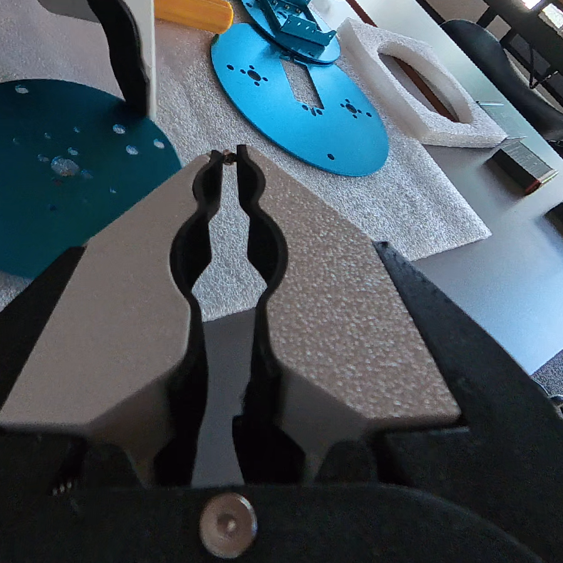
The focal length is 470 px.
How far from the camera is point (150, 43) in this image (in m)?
0.149

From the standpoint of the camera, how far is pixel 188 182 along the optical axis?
111 mm

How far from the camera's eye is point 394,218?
24.7 cm

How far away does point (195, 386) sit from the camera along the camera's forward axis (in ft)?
0.262

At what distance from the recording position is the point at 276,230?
99 millimetres

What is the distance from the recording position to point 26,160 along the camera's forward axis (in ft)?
0.443

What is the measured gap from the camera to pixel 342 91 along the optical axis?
0.286 metres

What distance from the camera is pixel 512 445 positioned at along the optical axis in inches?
2.74

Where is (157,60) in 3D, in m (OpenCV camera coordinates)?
(-0.060, -0.106, 0.204)

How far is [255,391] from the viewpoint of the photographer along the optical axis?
155 mm

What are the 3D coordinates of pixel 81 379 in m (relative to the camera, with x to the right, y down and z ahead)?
(-0.030, 0.014, 0.071)
